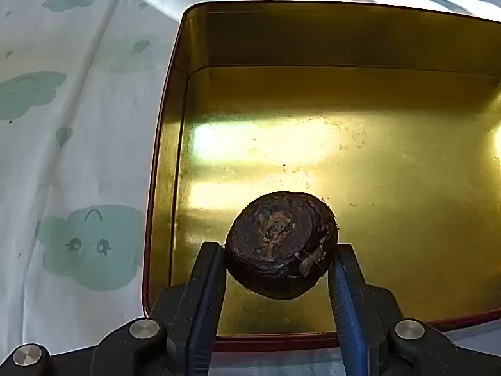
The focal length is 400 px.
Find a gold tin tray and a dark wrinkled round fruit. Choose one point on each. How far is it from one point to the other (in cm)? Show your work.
Gold tin tray: at (445, 138), depth ≈ 22.2 cm
Dark wrinkled round fruit: at (281, 242), depth ≈ 11.2 cm
Offset across the image ≈ 10.6 cm
Depth offset = 22.2 - 11.2 = 11.0 cm
Distance = √(offset across the image² + depth offset²) = √(10.6² + 11.0²) = 15.3 cm
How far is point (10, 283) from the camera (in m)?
0.150
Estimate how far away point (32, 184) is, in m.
0.185
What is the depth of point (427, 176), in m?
0.204
